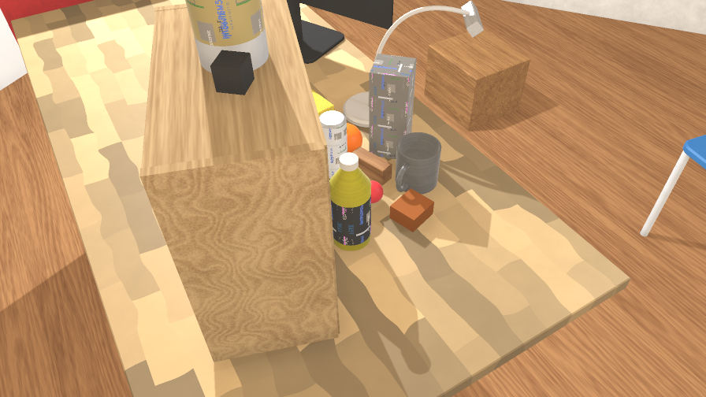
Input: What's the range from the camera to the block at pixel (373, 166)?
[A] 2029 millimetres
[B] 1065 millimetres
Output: B
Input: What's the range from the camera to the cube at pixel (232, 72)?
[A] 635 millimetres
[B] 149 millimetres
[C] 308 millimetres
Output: A
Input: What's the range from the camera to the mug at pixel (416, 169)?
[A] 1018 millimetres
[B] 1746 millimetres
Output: A
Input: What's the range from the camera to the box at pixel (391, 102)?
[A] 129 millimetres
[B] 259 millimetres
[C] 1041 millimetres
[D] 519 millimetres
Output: C
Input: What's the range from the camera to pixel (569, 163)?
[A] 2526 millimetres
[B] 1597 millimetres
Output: A
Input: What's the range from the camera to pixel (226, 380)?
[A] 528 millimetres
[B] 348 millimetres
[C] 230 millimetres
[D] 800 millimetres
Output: D
